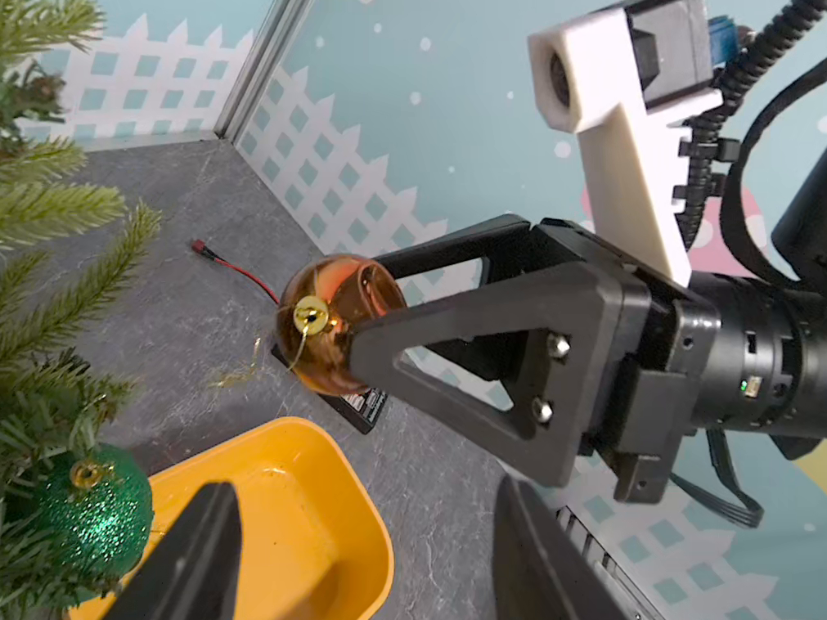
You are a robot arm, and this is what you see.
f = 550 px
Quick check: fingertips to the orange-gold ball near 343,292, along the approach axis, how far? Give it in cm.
approximately 10.2 centimetres
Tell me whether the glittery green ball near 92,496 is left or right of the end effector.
left
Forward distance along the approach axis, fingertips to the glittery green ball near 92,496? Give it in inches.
approximately 3.4 inches
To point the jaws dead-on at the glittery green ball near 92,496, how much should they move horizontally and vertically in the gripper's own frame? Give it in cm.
left 10.2 centimetres; down 8.3 centimetres
